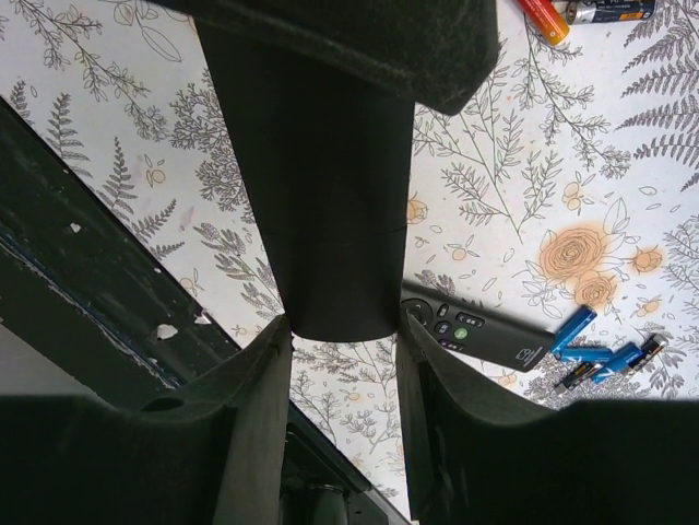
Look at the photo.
Q: Work out how far the gripper fingertips are from the black remote control. Report lengths in inches. Answer in a sentence.
A: I estimate 6.6 in.
